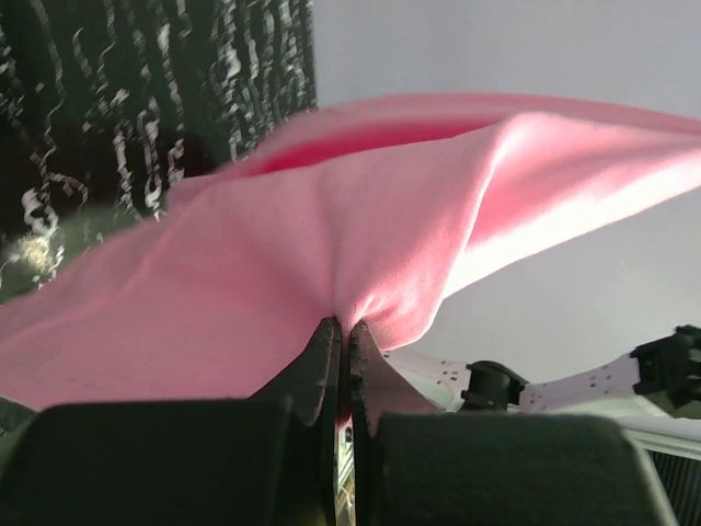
direct distance the surface at [661, 404]–the surface at [250, 84]:
68.2 cm
the surface at [482, 381] rearward offset from the surface at [328, 198]:
45.2 cm
the surface at [661, 404] camera range:
47.4 cm
